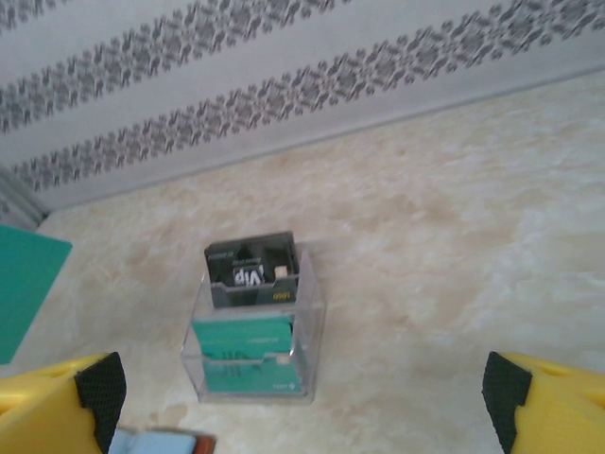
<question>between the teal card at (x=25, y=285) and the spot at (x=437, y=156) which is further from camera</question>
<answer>The spot at (x=437, y=156).</answer>
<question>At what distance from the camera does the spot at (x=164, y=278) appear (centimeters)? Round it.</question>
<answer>Around 47 cm.</answer>
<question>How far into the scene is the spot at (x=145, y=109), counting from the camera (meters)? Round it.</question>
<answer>Around 0.65 m.</answer>
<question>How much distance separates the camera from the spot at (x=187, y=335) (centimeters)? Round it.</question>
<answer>Around 32 cm.</answer>
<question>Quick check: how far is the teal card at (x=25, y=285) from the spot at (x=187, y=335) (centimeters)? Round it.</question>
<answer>Around 15 cm.</answer>
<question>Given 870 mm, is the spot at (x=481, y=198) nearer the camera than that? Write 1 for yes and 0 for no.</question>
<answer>1</answer>
